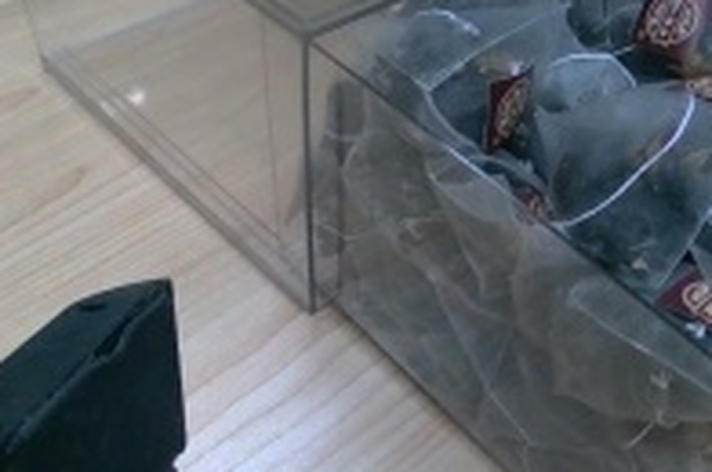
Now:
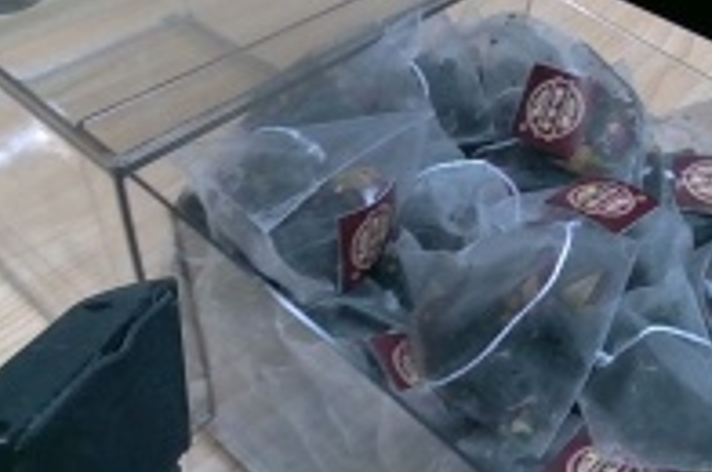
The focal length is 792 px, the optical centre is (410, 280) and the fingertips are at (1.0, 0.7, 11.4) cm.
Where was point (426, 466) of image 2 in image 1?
[558, 292]
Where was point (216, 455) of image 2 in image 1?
[342, 327]
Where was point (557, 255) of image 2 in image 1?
[677, 125]
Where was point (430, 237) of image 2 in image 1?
[562, 111]
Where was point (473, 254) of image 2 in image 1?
[604, 119]
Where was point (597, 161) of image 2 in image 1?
[708, 67]
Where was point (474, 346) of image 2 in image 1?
[602, 194]
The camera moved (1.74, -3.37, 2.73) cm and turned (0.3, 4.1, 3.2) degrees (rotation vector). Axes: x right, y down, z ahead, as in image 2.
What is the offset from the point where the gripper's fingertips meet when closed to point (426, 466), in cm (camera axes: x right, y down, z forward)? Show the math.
Match in image 1: (558, 292)
Lens distortion: small
Corrected for the turn = (558, 292) rotated by (-0.3, -4.1, -3.2) degrees = (501, 289)
Shift in y = 289 - 466 = -177 px
Pixels from centre = 289 - 280 = 9 px
Depth = (focal length × move down - pixels from centre × move ahead) / shift = (792 × (-3.37) - 9 × 2.73) / (-177) = (-2669.04 - 24.57) / (-177) = -2693.61 / (-177) = 15.2 cm
Right of the camera = (x - centre x) × depth / focal length = (426 - 410) × 15.2 / 792 = 0.3 cm
Down from the camera = (y - centre y) × depth / focal length = (466 - 280) × 15.2 / 792 = 3.6 cm
Offset = (right, down, depth) - fingertips = (0.3, 3.6, 15.2) - (1.0, 0.7, 11.4) = (-0.7, 2.9, 3.8) cm
Would closing now pinch that exact spot? no
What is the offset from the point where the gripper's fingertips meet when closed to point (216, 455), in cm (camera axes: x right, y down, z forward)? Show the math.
Match in image 1: (342, 327)
Lens distortion: small
Corrected for the turn = (342, 327) rotated by (-0.3, -4.1, -3.2) degrees = (287, 337)
Shift in y = 337 - 455 = -118 px
Pixels from centre = 337 - 280 = 57 px
Depth = (focal length × move down - pixels from centre × move ahead) / shift = (792 × (-3.37) - 57 × 2.73) / (-118) = (-2669.04 - 155.61) / (-118) = -2824.65 / (-118) = 23.9 cm
Right of the camera = (x - centre x) × depth / focal length = (216 - 410) × 23.9 / 792 = -5.9 cm
Down from the camera = (y - centre y) × depth / focal length = (455 - 280) × 23.9 / 792 = 5.3 cm
Offset = (right, down, depth) - fingertips = (-5.9, 5.3, 23.9) - (1.0, 0.7, 11.4) = (-6.9, 4.6, 12.5) cm
Would closing now pinch that exact spot? no
